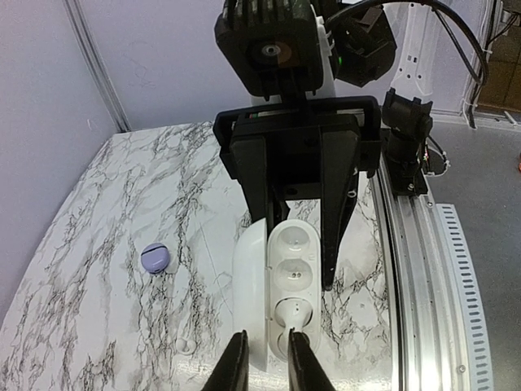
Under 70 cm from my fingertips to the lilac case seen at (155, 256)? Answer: Yes
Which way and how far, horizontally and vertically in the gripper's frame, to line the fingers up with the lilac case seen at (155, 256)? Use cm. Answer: 17.5 cm to the left, 15.9 cm down
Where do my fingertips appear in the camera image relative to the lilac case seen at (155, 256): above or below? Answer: Below
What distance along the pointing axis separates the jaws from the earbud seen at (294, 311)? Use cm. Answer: 1.6 cm
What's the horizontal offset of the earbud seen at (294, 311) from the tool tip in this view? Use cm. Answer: 1.1 cm to the right
